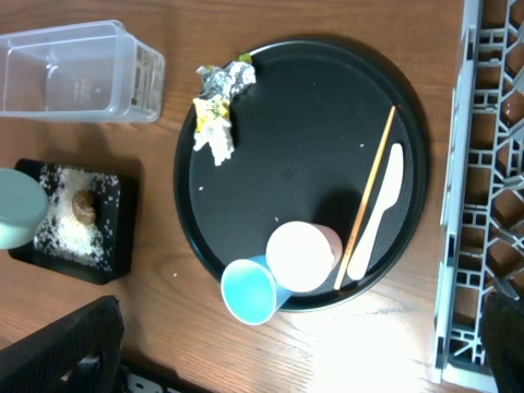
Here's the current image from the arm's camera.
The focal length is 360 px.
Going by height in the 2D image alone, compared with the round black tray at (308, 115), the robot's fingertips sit lower.
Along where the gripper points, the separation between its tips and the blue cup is 26.4 cm.
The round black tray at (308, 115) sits 40.8 cm from the gripper's fingertips.
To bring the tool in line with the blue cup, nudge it left.
